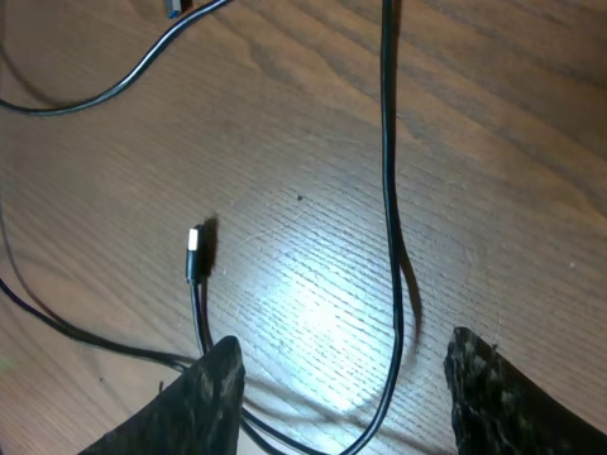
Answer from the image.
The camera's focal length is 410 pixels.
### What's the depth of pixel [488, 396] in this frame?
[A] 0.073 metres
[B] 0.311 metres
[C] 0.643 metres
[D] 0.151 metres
[A] 0.073 metres

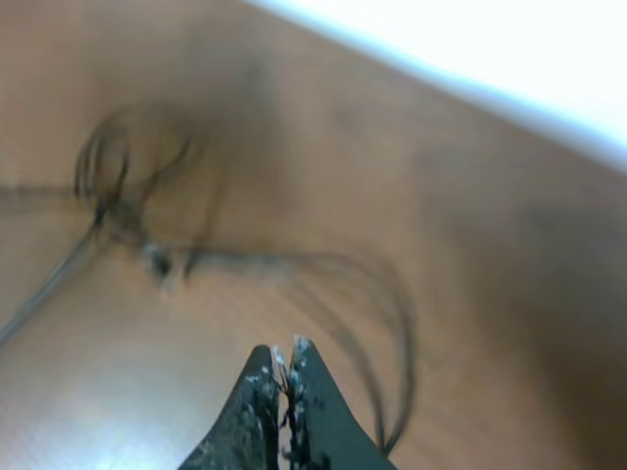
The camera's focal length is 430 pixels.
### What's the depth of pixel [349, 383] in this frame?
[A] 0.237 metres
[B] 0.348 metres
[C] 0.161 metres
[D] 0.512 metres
[B] 0.348 metres

